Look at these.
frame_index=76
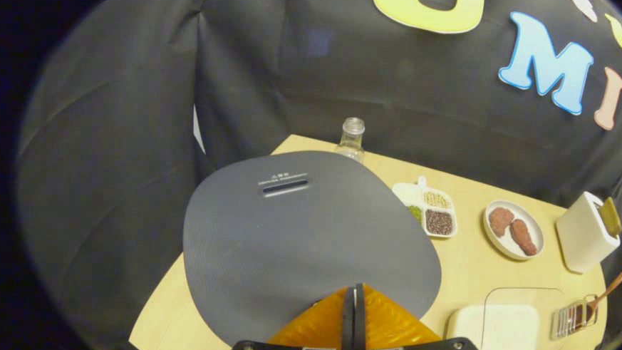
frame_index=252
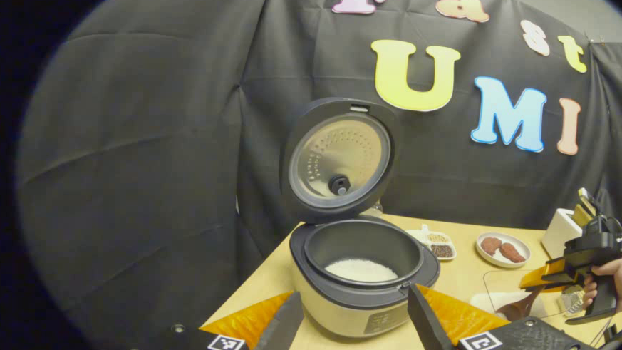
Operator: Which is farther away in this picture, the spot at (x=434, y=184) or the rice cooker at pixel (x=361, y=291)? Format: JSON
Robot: {"value": "spot at (x=434, y=184)"}
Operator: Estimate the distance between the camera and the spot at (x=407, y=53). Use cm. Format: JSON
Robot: {"value_cm": 73.1}
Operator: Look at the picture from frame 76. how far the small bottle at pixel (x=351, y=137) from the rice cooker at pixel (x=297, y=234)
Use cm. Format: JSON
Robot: {"value_cm": 31.6}
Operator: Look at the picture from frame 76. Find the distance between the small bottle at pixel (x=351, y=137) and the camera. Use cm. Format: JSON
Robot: {"value_cm": 45.1}
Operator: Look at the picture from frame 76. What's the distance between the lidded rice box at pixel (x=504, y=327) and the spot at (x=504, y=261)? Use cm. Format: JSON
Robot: {"value_cm": 20.8}
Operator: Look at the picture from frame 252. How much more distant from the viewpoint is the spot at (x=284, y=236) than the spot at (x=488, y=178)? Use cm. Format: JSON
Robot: {"value_cm": 33.5}
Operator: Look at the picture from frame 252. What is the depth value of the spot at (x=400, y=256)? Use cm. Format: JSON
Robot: {"value_cm": 42.0}
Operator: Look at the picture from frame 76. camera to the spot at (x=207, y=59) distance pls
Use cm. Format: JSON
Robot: {"value_cm": 64.1}
